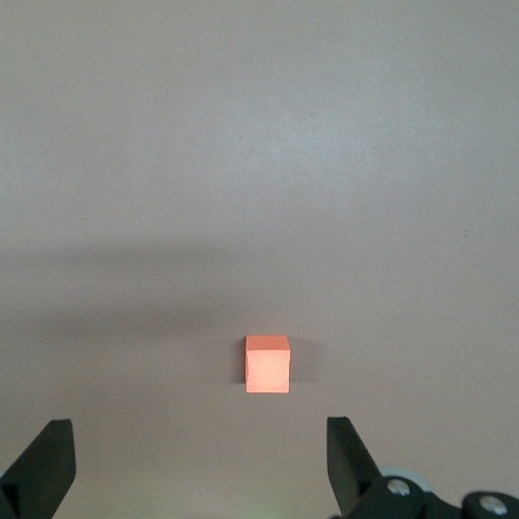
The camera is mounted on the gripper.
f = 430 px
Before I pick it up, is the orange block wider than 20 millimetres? yes
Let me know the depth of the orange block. ~588 millimetres
